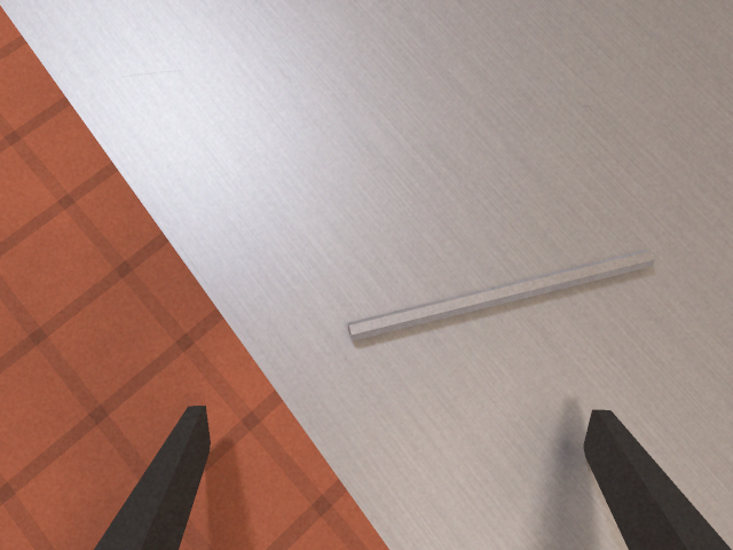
The surface at (440,42) has a depth from the camera of 0.162 m.
In this photo, of the surface at (86,288) and the surface at (518,26), the one closer to the camera is the surface at (86,288).
The surface at (115,186) is at a depth of 0.147 m.
The camera sees the surface at (79,269) at a depth of 0.140 m.
The z-distance from the camera to the surface at (182,108) is 0.154 m.
